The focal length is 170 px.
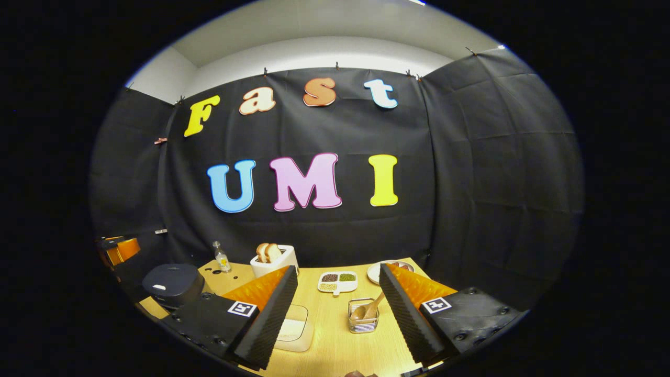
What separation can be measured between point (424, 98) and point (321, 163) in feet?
3.410

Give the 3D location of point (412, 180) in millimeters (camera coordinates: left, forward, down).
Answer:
(-448, 915, -79)

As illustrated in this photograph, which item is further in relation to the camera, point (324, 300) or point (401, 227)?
point (401, 227)

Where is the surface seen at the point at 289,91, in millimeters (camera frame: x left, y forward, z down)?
(291, 832, -713)

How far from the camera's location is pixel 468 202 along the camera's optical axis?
0.715m

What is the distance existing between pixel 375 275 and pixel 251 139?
1.006 metres

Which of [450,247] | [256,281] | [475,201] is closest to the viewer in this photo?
[256,281]

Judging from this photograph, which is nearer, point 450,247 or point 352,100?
point 450,247

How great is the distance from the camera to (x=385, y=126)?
0.916 meters

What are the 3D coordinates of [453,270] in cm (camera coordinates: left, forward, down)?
(-70.4, 71.5, 52.9)

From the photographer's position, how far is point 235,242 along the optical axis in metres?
0.823

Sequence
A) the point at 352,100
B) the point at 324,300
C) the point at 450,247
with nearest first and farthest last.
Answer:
the point at 324,300 < the point at 450,247 < the point at 352,100

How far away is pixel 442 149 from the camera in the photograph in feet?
2.898

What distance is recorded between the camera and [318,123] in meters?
0.869

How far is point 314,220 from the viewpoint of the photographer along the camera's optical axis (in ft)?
2.817

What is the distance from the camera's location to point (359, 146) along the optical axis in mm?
894

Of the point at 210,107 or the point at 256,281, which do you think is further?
the point at 210,107

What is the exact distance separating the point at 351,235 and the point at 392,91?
110.9 centimetres

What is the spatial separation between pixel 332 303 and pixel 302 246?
43.9cm

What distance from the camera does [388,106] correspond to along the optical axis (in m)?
0.931

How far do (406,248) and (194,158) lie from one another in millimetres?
1482

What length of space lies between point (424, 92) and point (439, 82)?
0.187 meters

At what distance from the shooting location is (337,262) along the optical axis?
2.840 ft
